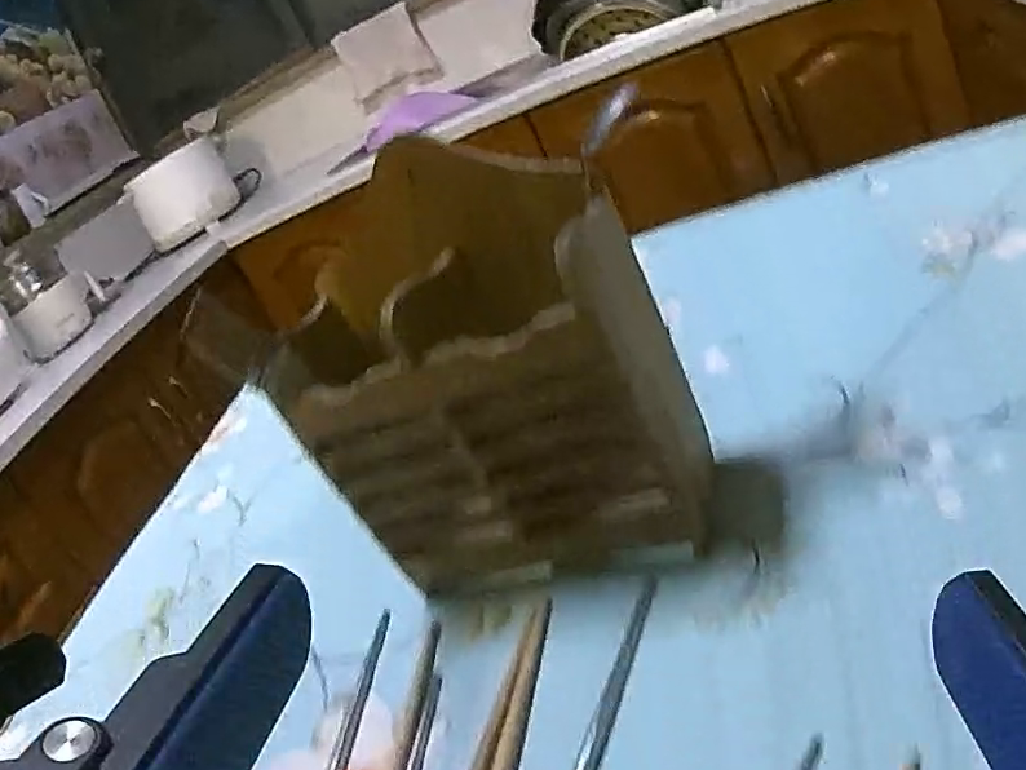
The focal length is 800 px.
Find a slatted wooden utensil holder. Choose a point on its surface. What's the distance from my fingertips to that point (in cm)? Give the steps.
Where the fingertips would meet: at (623, 567), depth ≈ 12.9 cm
Slatted wooden utensil holder: at (481, 379), depth ≈ 27.8 cm
Forward = object depth − fingertip depth = 27.8 − 12.9 = 14.9 cm
Right of the fingertips ≈ -4.9 cm
Down from the fingertips ≈ -2.6 cm
Straight-line distance = √(forward² + right² + down²) = √(14.9² + (-4.9)² + (-2.6)²) = 15.9 cm
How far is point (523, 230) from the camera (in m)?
0.312
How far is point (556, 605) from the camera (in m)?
0.315
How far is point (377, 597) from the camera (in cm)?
36.6
